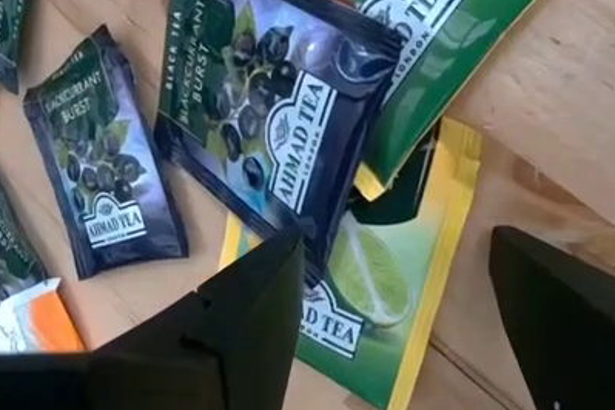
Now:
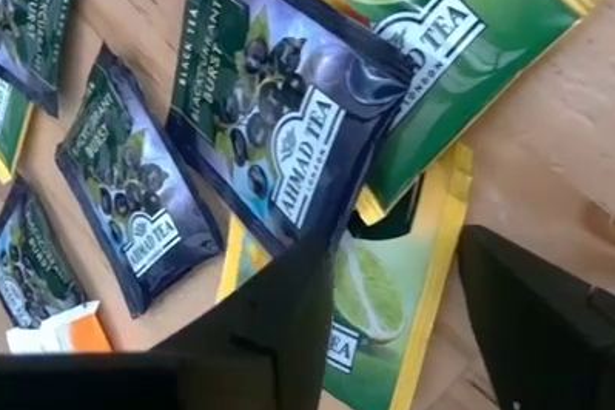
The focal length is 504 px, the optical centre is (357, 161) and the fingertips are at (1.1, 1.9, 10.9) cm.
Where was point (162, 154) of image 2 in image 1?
[143, 148]
